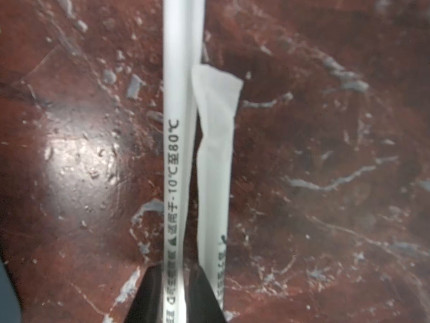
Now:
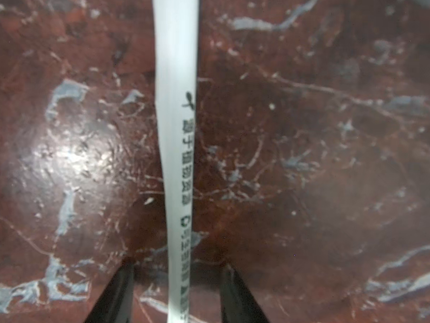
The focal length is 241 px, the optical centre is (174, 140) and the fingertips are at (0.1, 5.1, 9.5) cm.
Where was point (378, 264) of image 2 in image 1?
out of view
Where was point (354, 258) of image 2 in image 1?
out of view
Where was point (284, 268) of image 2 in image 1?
out of view
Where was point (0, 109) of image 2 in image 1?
[95, 212]
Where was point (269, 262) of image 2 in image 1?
out of view
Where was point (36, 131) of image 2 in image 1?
[120, 229]
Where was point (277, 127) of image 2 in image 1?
[308, 250]
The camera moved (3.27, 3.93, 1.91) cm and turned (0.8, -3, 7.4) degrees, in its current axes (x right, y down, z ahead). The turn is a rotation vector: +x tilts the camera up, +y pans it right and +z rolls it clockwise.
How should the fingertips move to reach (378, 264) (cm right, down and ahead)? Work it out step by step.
Match in image 1: out of view, so can't triangulate
Estimated depth ≈ 9.3 cm
Right of the camera ≈ 7.9 cm
Down from the camera ≈ 4.5 cm
Offset = (right, down, depth) − fingertips = (7.9, 4.5, 9.3) − (0.1, 5.1, 9.5) = (7.8, -0.6, -0.2) cm
Is that point where the fingertips would close? no
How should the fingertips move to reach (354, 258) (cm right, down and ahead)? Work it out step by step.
Match in image 1: out of view, so can't triangulate
Estimated depth ≈ 9.2 cm
Right of the camera ≈ 6.9 cm
Down from the camera ≈ 4.2 cm
Offset = (right, down, depth) − fingertips = (6.9, 4.2, 9.2) − (0.1, 5.1, 9.5) = (6.8, -0.9, -0.3) cm
Is that point where the fingertips would close? no
